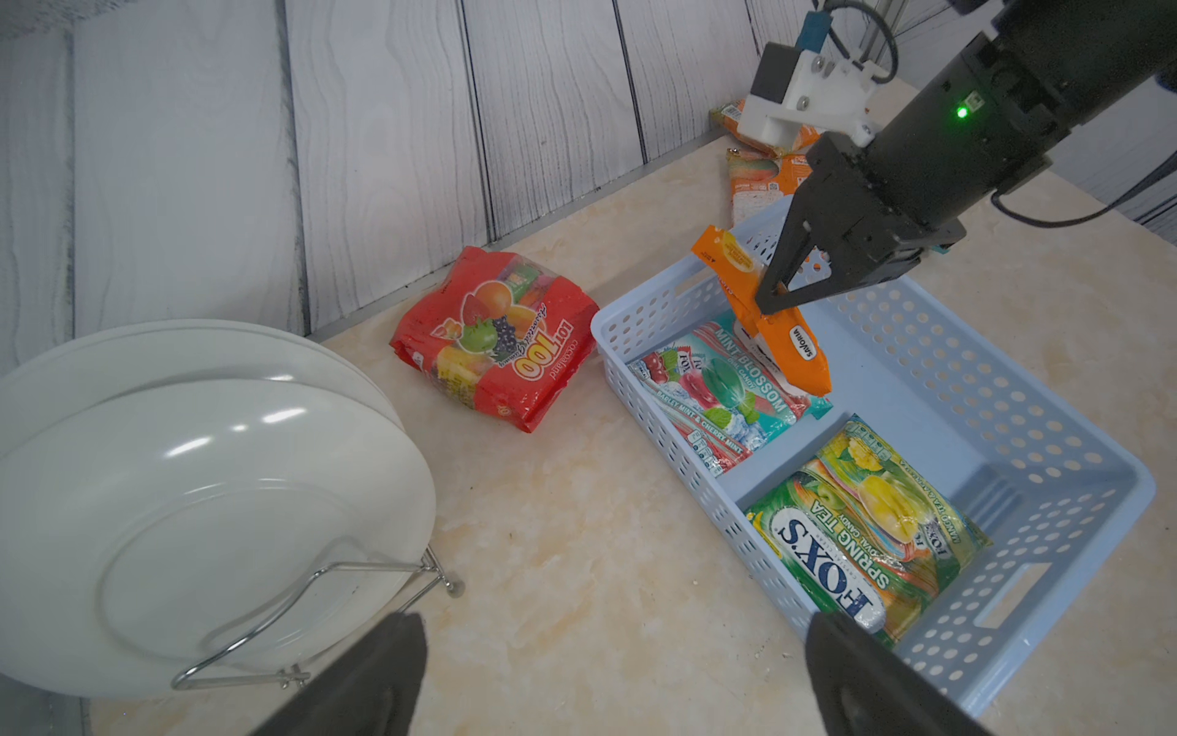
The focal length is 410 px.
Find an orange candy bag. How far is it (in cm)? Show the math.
Position in the image: (782, 333)
Opposite edges: (702, 235), (830, 390)
Apparent size = sqrt((830 - 702)^2 + (390 - 235)^2) = 201 px
Real size ≈ 14.0 cm
Depth = focal length * real size / apparent size = 410 * 14.0 / 201 = 28.6 cm
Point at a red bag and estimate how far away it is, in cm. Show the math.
Position in the image: (496, 335)
Opposite edges: (440, 287), (567, 381)
Apparent size = sqrt((567 - 440)^2 + (381 - 287)^2) = 158 px
Real size ≈ 15.0 cm
Depth = focal length * real size / apparent size = 410 * 15.0 / 158 = 38.9 cm
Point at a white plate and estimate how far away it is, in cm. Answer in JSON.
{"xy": [181, 499], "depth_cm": 18.3}
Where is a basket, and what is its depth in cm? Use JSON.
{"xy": [1056, 492], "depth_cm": 32.2}
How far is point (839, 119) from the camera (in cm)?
22.1
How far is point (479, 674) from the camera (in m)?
0.301
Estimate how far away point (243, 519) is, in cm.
20.1
